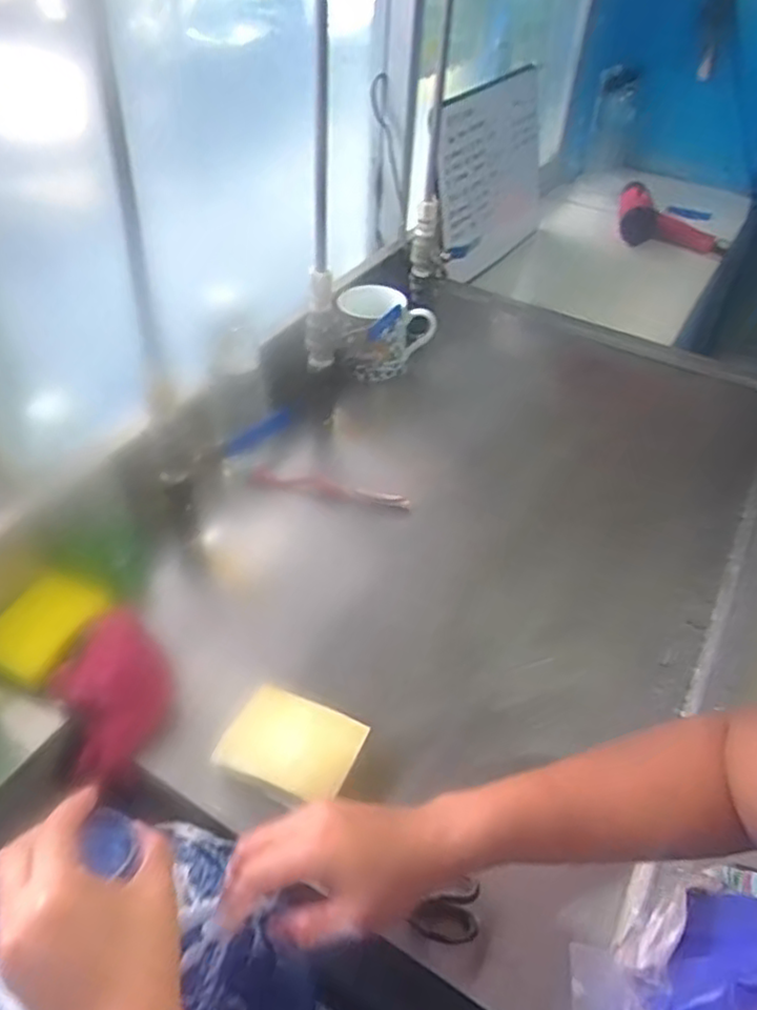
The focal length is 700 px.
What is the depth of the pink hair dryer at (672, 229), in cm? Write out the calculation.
Edge pixels: (624, 186), (721, 255)
Real size ~ 24.4 cm
Size in pixels = sqrt((721 - 624)**2 + (255 - 186)**2) = 119 px
Depth = focal length * real size / size in pixels = 700 * 24.4 / 119 = 143.5 cm
